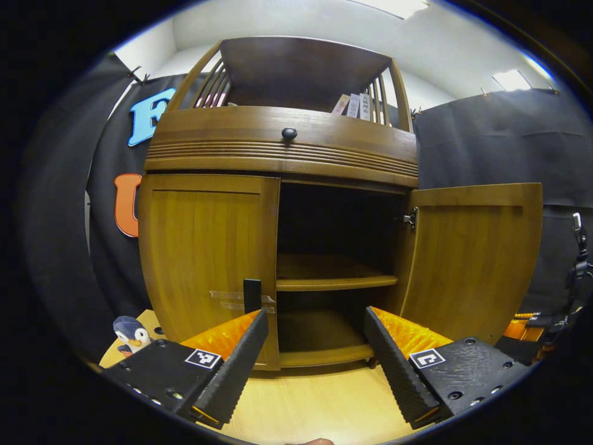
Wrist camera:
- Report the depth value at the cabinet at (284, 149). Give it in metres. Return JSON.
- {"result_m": 0.314}
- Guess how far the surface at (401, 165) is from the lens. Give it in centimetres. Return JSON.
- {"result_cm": 34.2}
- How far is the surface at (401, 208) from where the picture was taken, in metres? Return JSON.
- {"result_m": 0.385}
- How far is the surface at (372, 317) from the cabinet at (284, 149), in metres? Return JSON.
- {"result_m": 0.302}
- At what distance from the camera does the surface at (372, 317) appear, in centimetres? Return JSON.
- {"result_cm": 11.8}
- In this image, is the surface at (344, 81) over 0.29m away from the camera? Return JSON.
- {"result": true}
